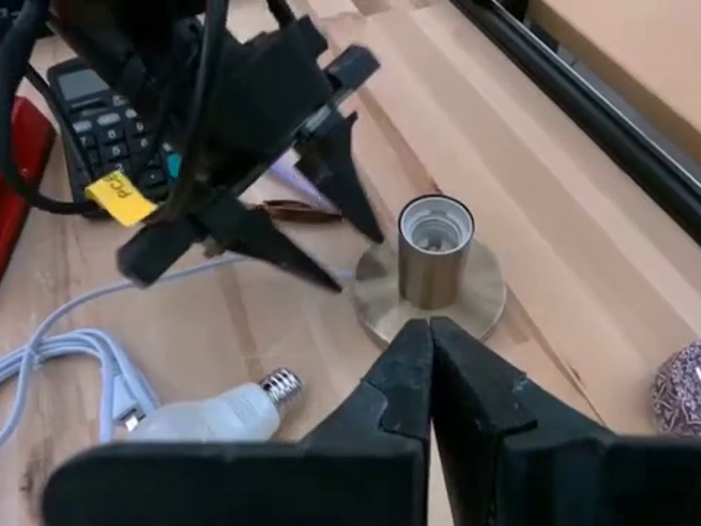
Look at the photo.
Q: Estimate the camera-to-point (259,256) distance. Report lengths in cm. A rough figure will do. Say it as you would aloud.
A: twenty-six centimetres
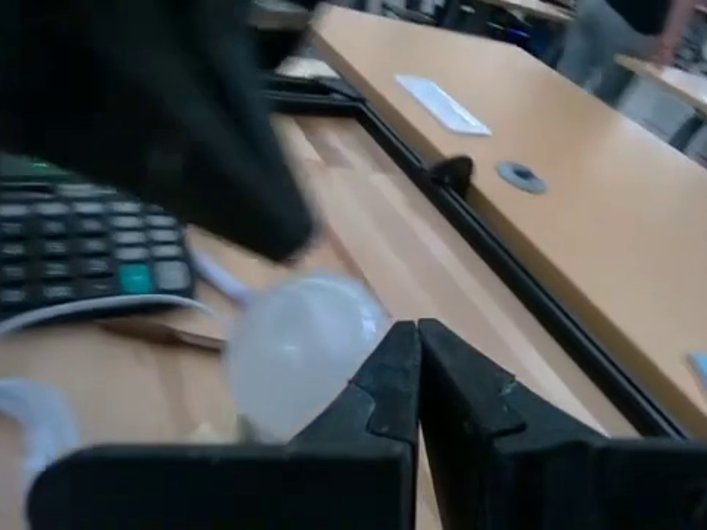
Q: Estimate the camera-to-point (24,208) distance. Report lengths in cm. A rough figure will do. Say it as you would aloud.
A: thirty-two centimetres
